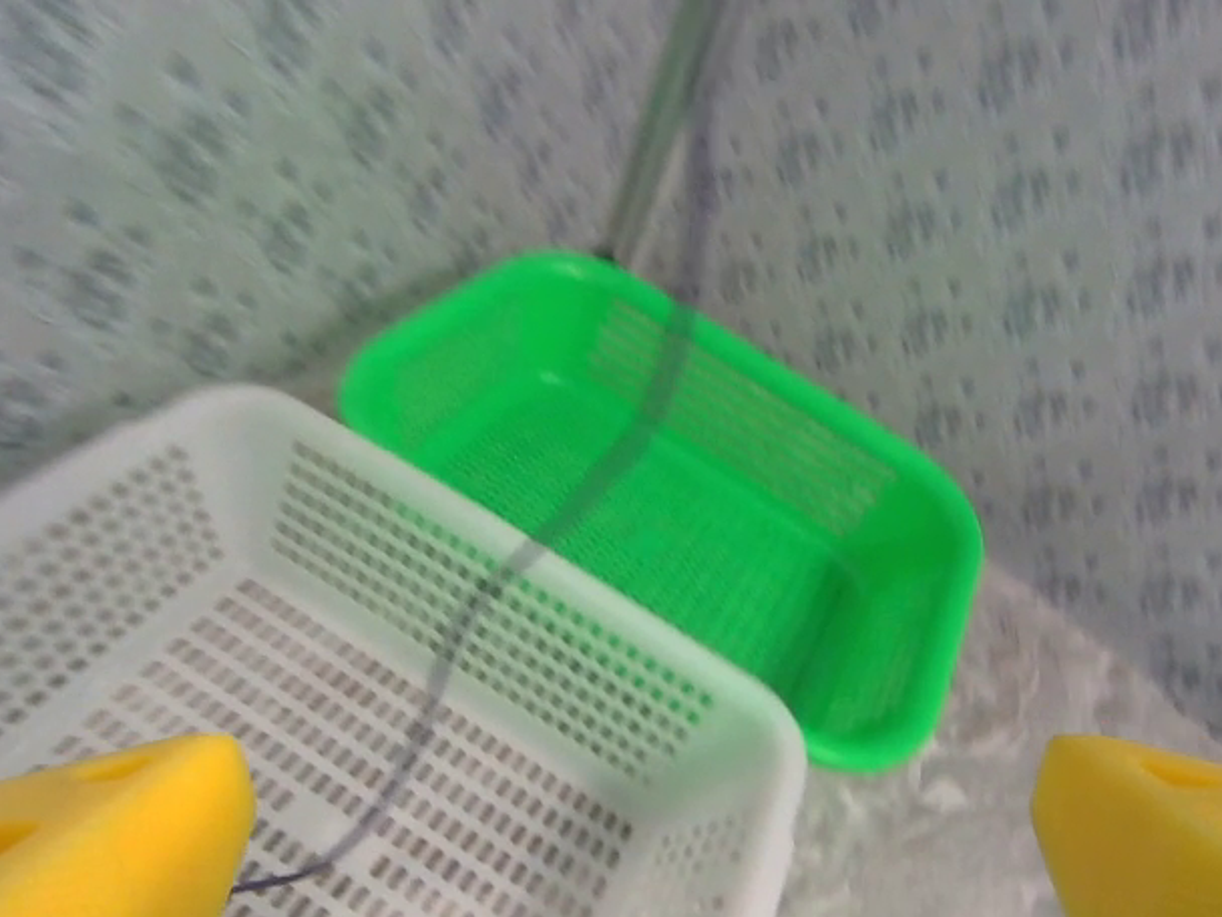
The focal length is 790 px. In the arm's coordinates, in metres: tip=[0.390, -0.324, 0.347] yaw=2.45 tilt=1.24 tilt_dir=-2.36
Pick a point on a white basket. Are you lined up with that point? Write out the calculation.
White basket: at (232, 568)
Going straight down, the gripper lands: below the picture
Gap right in the picture ~ -0.147 m
Gap up in the picture ~ 0.230 m
Picture right, in the arm's axes = (cos(yaw), sin(yaw)) = (cos(2.45), sin(2.45)) = (-0.770, 0.638)
Picture up, in the arm's axes = (-sin(yaw), cos(yaw)) = (-0.638, -0.770)
Move = gap right * picture right + gap up * picture up = -0.147 * (-0.770, 0.638) + 0.230 * (-0.638, -0.770) = (-0.034, -0.271) m
New position = tip + move = (0.390, -0.324) + (-0.034, -0.271) = (0.356, -0.595) m
Distance to move = sqrt((-0.034)**2 + (-0.271)**2) = 0.273 m
Lined up (within 0.02 m)? 0.273 >= 0.02, so no
